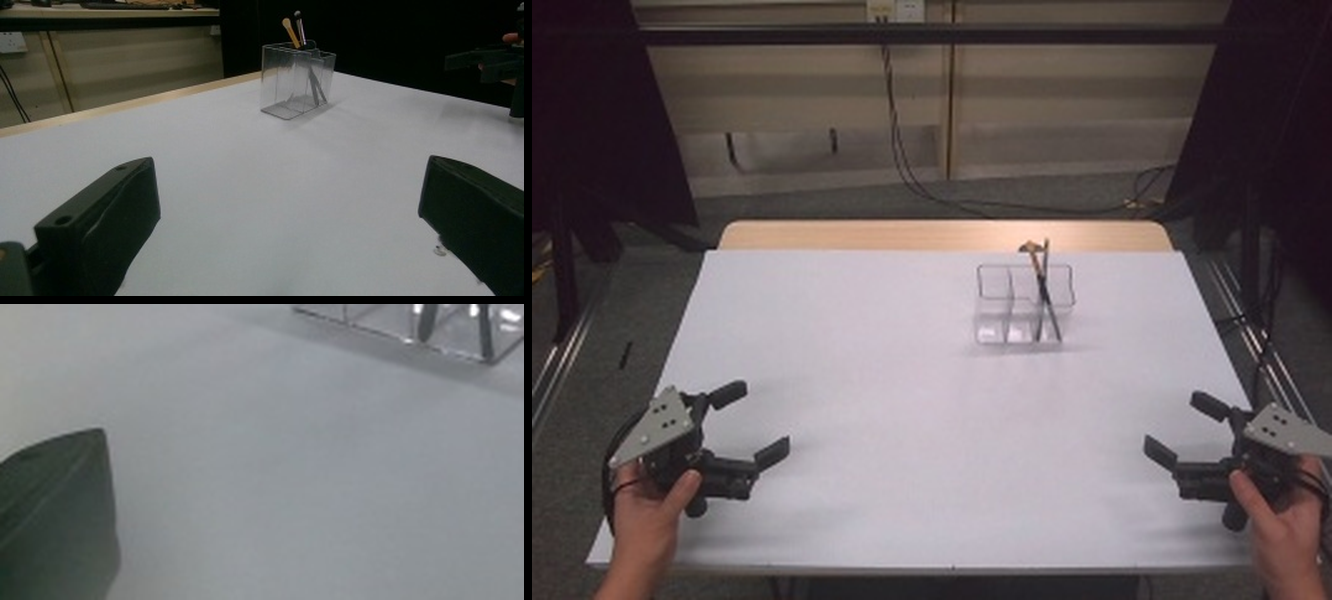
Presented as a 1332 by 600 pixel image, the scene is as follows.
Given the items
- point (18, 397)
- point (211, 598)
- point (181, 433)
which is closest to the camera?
point (211, 598)

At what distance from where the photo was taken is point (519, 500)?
0.208 meters

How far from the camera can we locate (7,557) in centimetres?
6.5

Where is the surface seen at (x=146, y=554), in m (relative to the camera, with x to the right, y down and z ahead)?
(-0.036, 0.033, 0.220)

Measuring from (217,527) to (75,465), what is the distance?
148 millimetres

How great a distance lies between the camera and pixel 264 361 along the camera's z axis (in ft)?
1.030

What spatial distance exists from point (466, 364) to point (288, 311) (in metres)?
0.114

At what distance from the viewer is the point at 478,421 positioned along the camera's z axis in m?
0.247

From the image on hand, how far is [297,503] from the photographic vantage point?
22.7cm

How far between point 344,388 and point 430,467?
68 millimetres

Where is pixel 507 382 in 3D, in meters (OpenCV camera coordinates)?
(0.106, -0.030, 0.265)

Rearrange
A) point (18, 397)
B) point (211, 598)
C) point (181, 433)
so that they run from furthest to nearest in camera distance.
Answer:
point (18, 397) → point (181, 433) → point (211, 598)

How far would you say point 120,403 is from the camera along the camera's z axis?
30.1cm

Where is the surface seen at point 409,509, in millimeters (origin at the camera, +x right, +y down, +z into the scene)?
(50, 20, 214)

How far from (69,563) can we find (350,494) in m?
0.159

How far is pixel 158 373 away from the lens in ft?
1.045

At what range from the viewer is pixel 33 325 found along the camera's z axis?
38.8 centimetres

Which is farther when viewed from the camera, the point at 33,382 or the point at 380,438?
the point at 33,382

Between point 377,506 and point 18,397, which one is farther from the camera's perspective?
point 18,397

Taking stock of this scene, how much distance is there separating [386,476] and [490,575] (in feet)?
0.184

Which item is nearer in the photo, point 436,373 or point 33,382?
point 436,373

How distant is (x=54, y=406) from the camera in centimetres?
30.8

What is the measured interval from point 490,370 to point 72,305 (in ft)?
0.842
